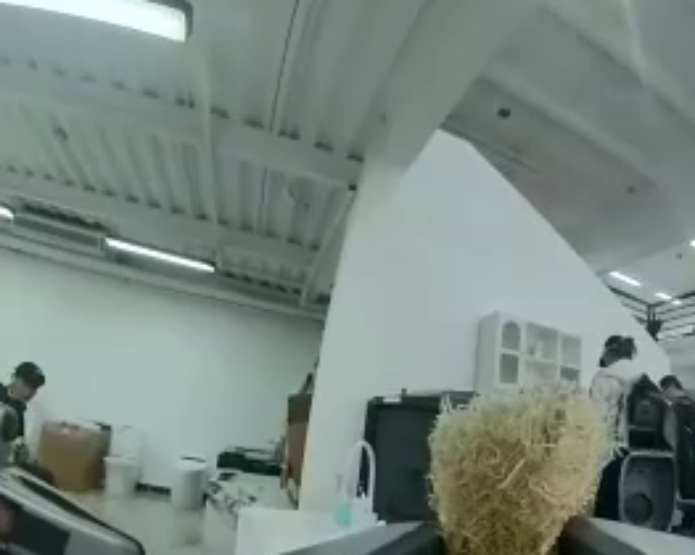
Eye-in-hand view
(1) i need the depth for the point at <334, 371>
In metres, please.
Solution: Estimated at 2.102m.
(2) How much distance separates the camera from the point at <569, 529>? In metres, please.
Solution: Depth: 0.075m.
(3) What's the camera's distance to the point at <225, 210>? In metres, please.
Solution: Maybe 4.099m.
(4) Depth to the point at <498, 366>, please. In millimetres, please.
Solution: Close to 2947mm.
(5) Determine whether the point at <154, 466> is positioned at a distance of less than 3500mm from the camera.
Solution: No
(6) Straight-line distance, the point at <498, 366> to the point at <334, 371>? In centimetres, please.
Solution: I'd say 151.1cm.
